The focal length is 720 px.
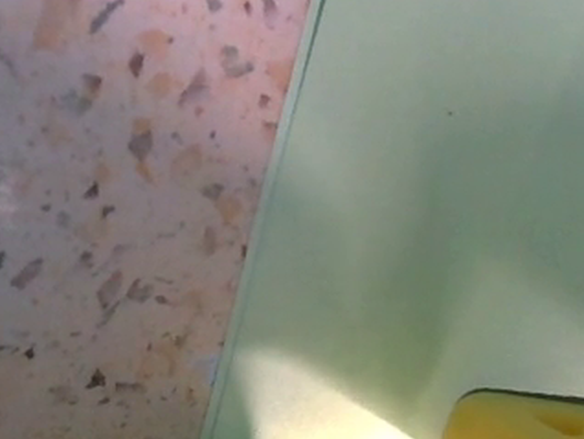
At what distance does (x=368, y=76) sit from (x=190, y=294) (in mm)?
31

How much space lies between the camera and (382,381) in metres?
0.101

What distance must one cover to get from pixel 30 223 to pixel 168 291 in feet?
0.060

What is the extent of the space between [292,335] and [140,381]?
0.84 inches

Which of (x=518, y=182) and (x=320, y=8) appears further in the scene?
(x=518, y=182)

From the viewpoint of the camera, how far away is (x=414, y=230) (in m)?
0.092

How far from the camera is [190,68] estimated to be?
64 mm

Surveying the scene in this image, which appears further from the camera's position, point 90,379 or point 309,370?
point 309,370

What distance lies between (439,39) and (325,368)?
0.141 ft

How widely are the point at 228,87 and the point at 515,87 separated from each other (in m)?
0.039

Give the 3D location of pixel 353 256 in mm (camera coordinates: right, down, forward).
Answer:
(7, 5, 88)

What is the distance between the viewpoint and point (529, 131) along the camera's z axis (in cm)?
9.2

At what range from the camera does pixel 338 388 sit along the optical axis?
9.7 centimetres

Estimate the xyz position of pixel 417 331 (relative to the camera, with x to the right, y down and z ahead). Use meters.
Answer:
(0.017, 0.016, 0.100)

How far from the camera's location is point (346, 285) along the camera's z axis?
0.090m

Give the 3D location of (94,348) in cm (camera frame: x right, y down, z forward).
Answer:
(-1.9, 1.2, 6.8)

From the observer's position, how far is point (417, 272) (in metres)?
0.095

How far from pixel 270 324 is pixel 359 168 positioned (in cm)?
2.1

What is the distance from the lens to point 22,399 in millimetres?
64

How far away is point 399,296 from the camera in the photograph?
3.75 inches

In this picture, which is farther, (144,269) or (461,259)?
(461,259)
